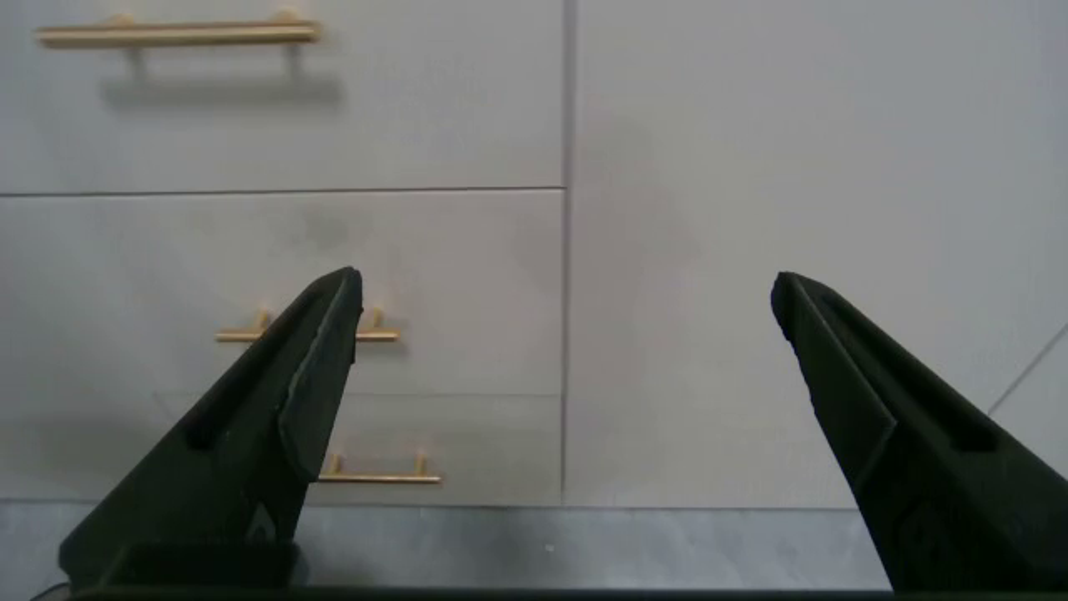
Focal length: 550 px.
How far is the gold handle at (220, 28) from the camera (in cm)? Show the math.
Actual span: about 14.7 cm
Opposite edges: (37, 34), (319, 26)
Apparent span = sqrt((319 - 37)^2 + (34 - 26)^2) = 282 px
Depth = focal length * actual span / apparent span = 550 * 14.7 / 282 = 28.7 cm
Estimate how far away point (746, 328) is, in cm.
49.2
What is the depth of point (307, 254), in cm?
42.6
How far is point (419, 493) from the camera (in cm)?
73.7
